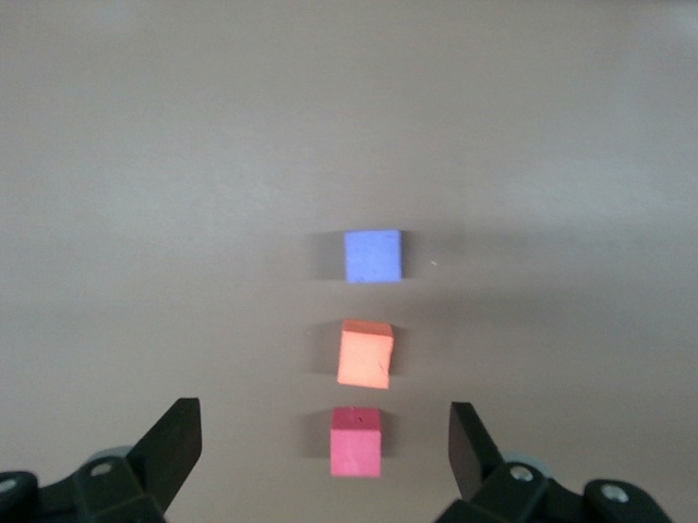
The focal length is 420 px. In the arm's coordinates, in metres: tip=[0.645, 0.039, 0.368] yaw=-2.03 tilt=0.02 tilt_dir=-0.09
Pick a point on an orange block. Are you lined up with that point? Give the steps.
Orange block: at (366, 340)
Going straight down, the gripper lands at: (346, 293)
Gap right in the image ≈ 0.024 m
Gap up in the image ≈ -0.051 m
Image right, in the arm's axes = (cos(yaw), sin(yaw)) = (cos(-2.03), sin(-2.03)) = (-0.443, -0.896)
Image up, in the arm's axes = (-sin(yaw), cos(yaw)) = (0.896, -0.443)
Move = gap right × image right + gap up × image up = 0.024 × (-0.443, -0.896) + (-0.051) × (0.896, -0.443) = (-0.056, 0.001) m
Target = tip + move = (0.645, 0.039) + (-0.056, 0.001) = (0.589, 0.040) m
Distance to move = √((-0.056)² + 0.001²) = 0.056 m
Lined up (within 0.02 m)? 0.056 ≥ 0.02, so no
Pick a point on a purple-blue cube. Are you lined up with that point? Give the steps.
Purple-blue cube: at (372, 251)
Going straight down, the gripper lands at: (346, 293)
Gap right in the image ≈ 0.032 m
Gap up in the image ≈ 0.056 m
Image right, in the arm's axes = (cos(yaw), sin(yaw)) = (cos(-2.03), sin(-2.03)) = (-0.443, -0.896)
Image up, in the arm's axes = (-sin(yaw), cos(yaw)) = (0.896, -0.443)
Move = gap right × image right + gap up × image up = 0.032 × (-0.443, -0.896) + 0.056 × (0.896, -0.443) = (0.036, -0.053) m
Target = tip + move = (0.645, 0.039) + (0.036, -0.053) = (0.681, -0.014) m
Distance to move = √(0.036² + (-0.053)²) = 0.064 m
Lined up (within 0.02 m)? 0.064 ≥ 0.02, so no
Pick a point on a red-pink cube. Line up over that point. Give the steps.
Red-pink cube: at (354, 436)
Going straight down, the gripper lands at: (346, 293)
Gap right in the image ≈ 0.008 m
Gap up in the image ≈ -0.167 m
Image right, in the arm's axes = (cos(yaw), sin(yaw)) = (cos(-2.03), sin(-2.03)) = (-0.443, -0.896)
Image up, in the arm's axes = (-sin(yaw), cos(yaw)) = (0.896, -0.443)
Move = gap right × image right + gap up × image up = 0.008 × (-0.443, -0.896) + (-0.167) × (0.896, -0.443) = (-0.153, 0.067) m
Target = tip + move = (0.645, 0.039) + (-0.153, 0.067) = (0.492, 0.106) m
Distance to move = √((-0.153)² + 0.067²) = 0.167 m
Lined up before the move (within 0.02 m)? 0.167 ≥ 0.02, so no
